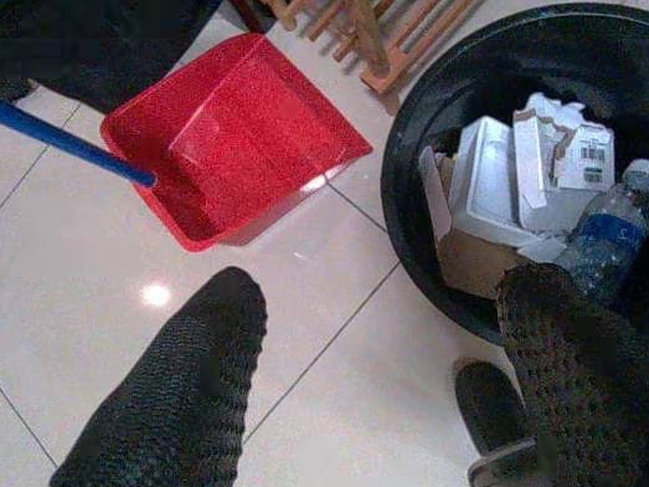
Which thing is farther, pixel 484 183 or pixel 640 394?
pixel 484 183

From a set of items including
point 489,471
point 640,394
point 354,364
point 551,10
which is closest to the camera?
point 640,394

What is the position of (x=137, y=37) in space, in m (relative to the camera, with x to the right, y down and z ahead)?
(-0.284, -0.312, 0.781)

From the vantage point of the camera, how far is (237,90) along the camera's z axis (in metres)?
0.770

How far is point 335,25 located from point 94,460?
0.753m

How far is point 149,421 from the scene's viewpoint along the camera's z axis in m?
0.060

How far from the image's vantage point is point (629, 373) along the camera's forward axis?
0.208ft

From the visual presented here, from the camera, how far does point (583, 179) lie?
19.34 inches

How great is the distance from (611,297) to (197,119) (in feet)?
2.005

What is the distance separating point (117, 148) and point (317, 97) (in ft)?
0.933

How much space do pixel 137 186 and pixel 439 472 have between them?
1.676 ft

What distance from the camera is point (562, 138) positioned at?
1.650ft

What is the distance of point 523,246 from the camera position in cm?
51.5

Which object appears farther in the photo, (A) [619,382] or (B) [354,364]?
(B) [354,364]

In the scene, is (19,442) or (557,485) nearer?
(557,485)

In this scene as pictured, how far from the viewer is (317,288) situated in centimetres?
67.4

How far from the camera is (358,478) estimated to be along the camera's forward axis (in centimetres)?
62.0

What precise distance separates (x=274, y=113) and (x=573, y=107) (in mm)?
412

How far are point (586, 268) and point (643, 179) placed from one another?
101 millimetres

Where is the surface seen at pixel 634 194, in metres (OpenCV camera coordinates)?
(0.292, -0.046, 0.463)

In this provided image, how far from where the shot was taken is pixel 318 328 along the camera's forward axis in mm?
667

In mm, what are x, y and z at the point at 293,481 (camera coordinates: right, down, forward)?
(-40, 308, 643)

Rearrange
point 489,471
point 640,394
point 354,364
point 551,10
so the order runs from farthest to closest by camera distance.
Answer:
point 354,364, point 551,10, point 489,471, point 640,394
